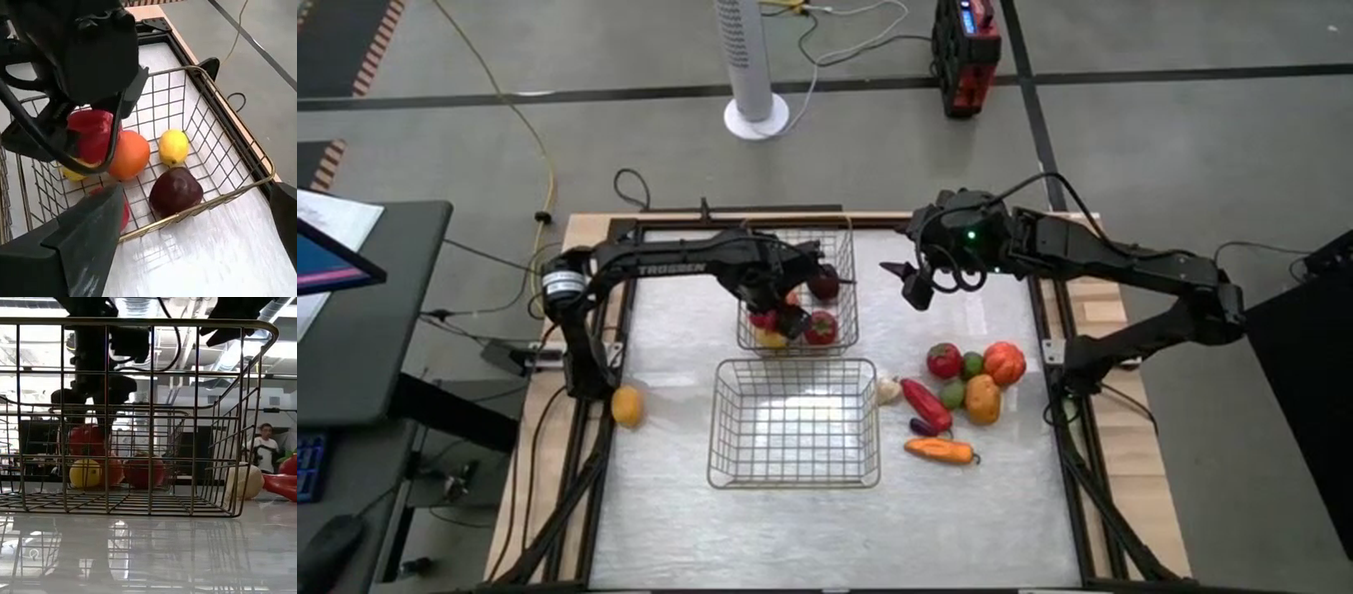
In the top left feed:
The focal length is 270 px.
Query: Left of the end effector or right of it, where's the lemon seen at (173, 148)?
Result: From what I can see, left.
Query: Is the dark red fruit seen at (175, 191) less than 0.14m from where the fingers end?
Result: no
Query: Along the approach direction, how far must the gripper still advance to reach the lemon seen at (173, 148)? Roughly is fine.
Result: Around 0.31m to go.
